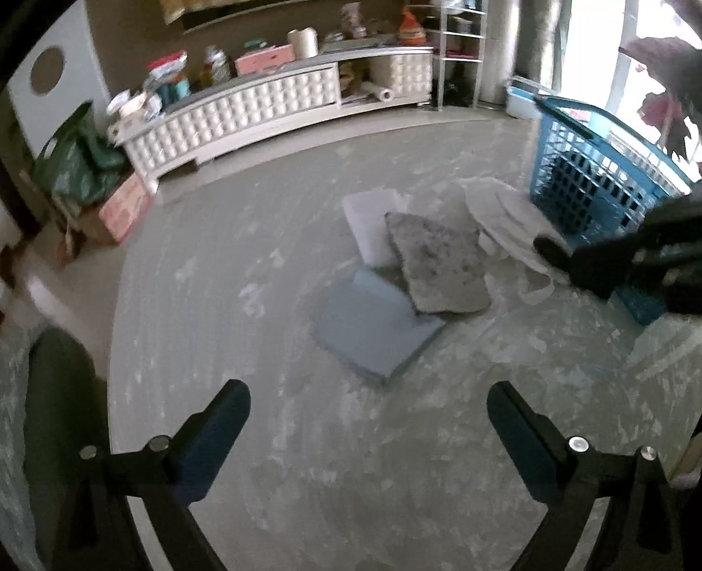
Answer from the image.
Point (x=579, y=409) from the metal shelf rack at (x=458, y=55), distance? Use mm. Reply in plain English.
Straight-line distance, point (x=579, y=409) to the metal shelf rack at (x=458, y=55): 1842 mm.

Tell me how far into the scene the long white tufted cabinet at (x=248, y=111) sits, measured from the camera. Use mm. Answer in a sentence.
From where the picture was taken, the long white tufted cabinet at (x=248, y=111) is about 1171 mm away.

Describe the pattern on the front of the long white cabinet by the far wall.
Raised, tufted-looking squares

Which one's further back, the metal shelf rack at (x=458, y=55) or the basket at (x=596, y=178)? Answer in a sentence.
Checking the metal shelf rack at (x=458, y=55) against the basket at (x=596, y=178), the farther from the camera turns out to be the metal shelf rack.

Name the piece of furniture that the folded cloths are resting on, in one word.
Table

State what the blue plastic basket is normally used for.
It is used for holding and carrying things.

